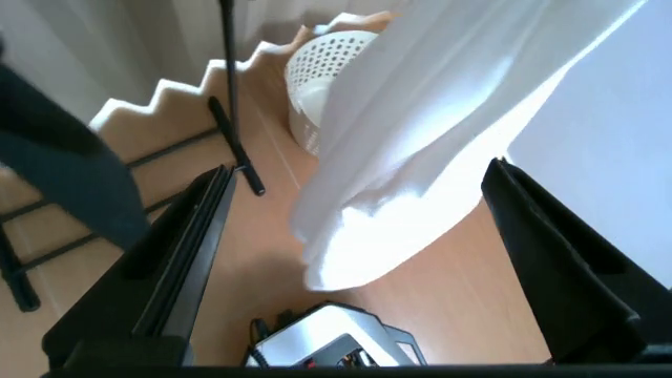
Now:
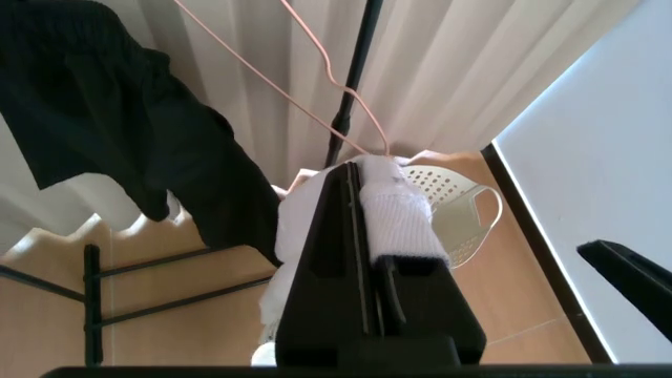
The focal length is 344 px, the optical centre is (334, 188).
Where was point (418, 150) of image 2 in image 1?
[334, 14]
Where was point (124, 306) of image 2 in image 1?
[44, 246]
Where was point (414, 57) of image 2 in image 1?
out of view
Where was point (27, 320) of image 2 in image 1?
out of view
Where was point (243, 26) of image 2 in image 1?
out of view
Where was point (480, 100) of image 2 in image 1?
out of view
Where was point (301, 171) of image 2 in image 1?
[207, 59]
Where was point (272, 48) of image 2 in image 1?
out of view
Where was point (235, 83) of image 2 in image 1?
out of view
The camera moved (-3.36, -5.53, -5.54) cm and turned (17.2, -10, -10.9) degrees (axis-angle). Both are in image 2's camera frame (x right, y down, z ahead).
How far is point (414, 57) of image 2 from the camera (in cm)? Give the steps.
In image 1: out of view, so can't triangulate
Depth by eye ≈ 96.7 cm
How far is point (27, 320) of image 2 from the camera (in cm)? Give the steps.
In image 1: out of view, so can't triangulate
Depth by eye ≈ 110.5 cm
